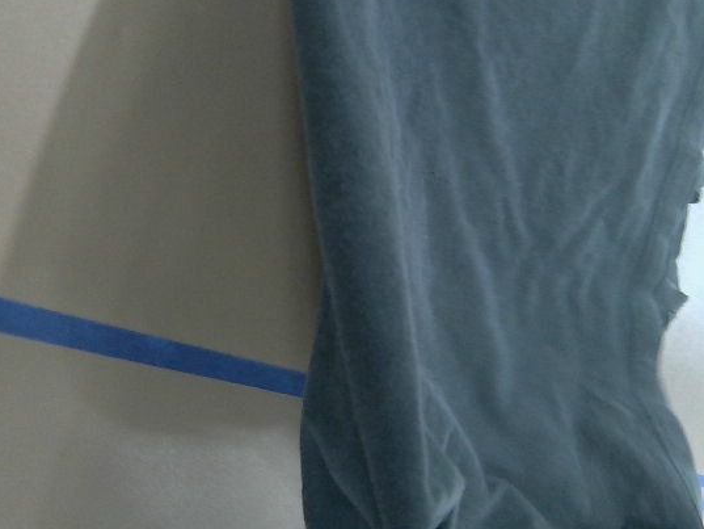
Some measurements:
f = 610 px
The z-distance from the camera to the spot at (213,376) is 0.230 m.
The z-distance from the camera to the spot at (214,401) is 0.233 m.
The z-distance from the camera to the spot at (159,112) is 0.204 m.
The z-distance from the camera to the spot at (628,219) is 0.342 m.
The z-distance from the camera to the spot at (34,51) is 0.181 m.
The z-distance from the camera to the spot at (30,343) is 0.193 m.
